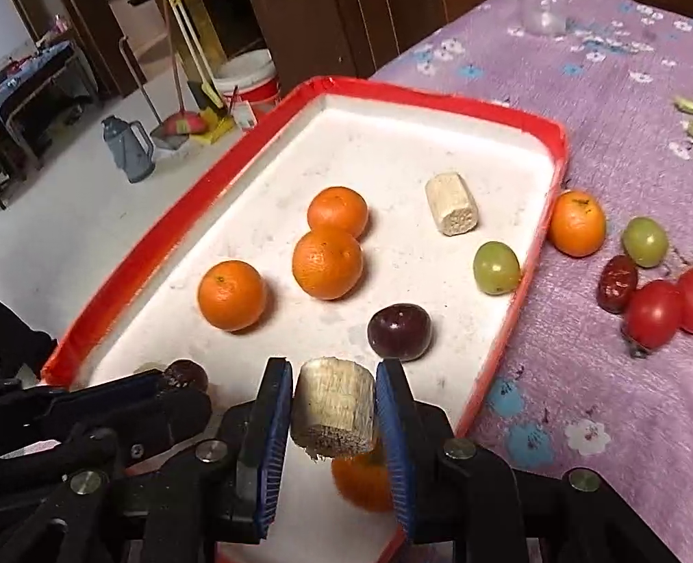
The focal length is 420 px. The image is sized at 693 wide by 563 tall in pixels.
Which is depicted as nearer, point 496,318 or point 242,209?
point 496,318

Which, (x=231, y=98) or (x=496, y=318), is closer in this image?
(x=496, y=318)

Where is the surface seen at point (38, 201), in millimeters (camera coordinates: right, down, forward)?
(-2081, -524, 2260)

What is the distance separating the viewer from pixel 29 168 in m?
2.72

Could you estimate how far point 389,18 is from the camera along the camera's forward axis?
4.179 feet

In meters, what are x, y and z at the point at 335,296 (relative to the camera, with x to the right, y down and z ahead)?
(-0.006, 0.008, 0.209)

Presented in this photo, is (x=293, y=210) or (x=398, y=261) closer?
(x=398, y=261)

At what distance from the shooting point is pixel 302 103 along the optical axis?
0.32 meters

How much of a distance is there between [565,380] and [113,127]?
2.12 m

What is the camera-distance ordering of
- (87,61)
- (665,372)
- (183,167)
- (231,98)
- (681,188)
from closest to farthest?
(665,372), (681,188), (231,98), (183,167), (87,61)

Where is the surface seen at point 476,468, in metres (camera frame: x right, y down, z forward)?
(0.025, 0.037, 0.074)

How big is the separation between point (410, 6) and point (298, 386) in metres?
1.51

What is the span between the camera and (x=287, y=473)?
0.17 meters

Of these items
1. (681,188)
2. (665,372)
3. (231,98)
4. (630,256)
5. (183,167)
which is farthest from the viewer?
(183,167)

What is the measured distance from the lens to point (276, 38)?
1471mm

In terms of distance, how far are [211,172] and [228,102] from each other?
1.73 metres

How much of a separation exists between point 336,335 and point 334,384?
0.09 meters

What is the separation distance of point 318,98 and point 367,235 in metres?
0.15

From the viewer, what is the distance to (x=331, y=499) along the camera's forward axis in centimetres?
16.0

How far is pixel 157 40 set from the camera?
3.55 metres

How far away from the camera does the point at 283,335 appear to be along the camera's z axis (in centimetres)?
21.3

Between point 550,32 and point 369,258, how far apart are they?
38.5 cm

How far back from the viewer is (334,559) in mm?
143
